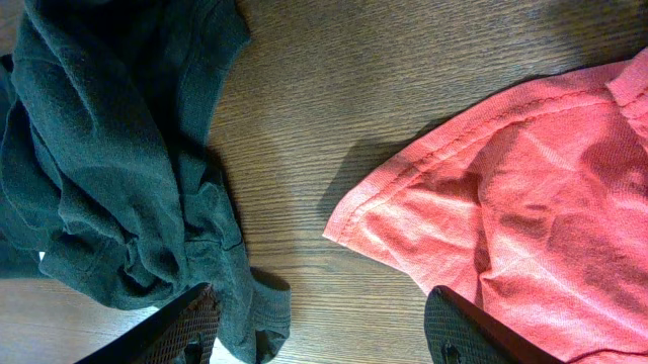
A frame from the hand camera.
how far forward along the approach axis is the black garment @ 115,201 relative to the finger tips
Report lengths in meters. 0.074m along the approach axis.
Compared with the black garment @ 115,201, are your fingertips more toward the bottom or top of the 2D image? The fingertips are nearer the bottom of the 2D image than the black garment @ 115,201.
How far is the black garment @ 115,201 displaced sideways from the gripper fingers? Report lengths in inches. Something like 4.1in to the left.
